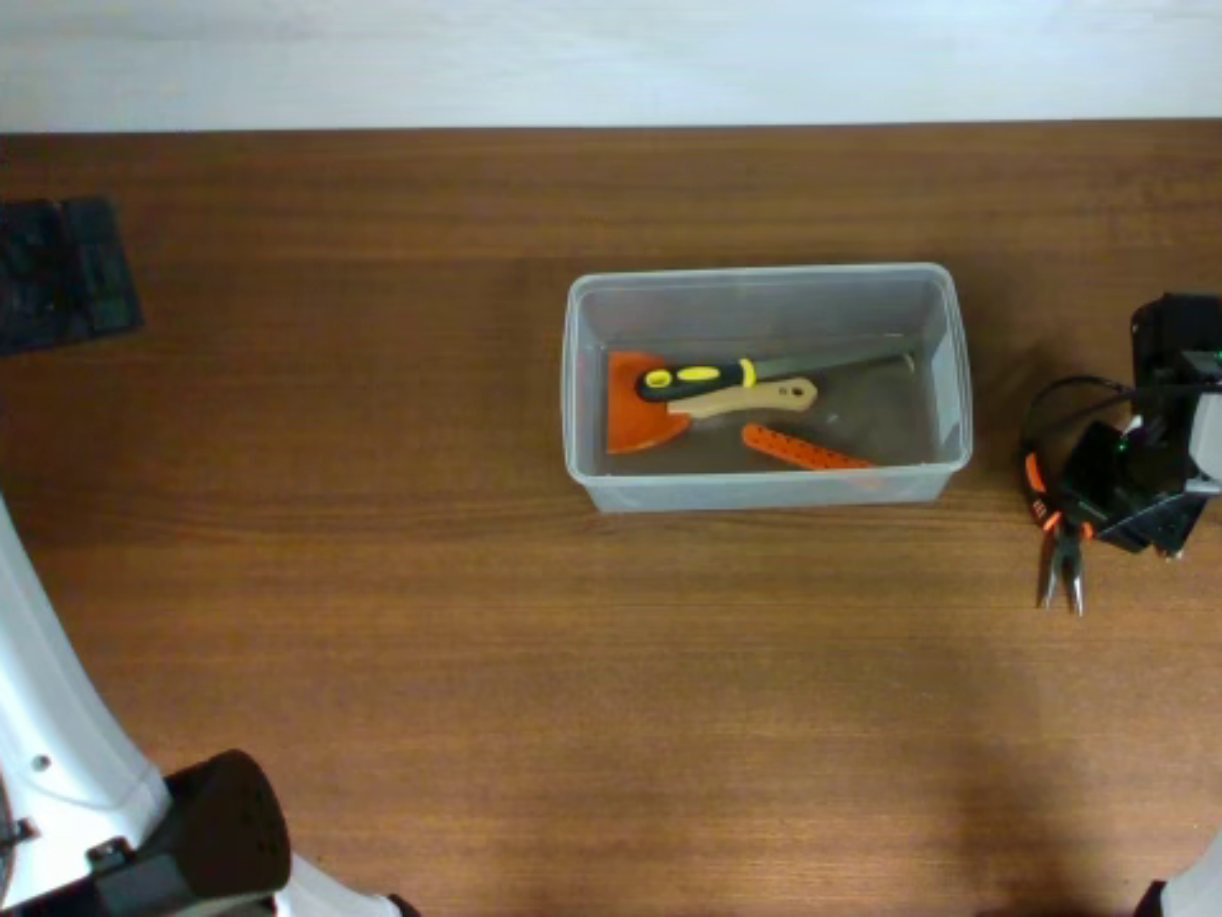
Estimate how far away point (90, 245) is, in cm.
56.1
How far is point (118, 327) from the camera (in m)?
0.570
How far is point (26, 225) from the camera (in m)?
0.534
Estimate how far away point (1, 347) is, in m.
0.536
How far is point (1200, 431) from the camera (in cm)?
68.2
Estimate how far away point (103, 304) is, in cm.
56.6
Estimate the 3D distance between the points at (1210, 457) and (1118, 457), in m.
0.157
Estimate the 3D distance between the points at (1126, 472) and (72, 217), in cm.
65.8
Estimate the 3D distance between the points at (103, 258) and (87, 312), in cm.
3.1
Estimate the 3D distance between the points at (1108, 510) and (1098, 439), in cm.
5.7
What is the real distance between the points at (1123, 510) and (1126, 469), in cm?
4.2
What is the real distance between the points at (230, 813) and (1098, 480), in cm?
62.9
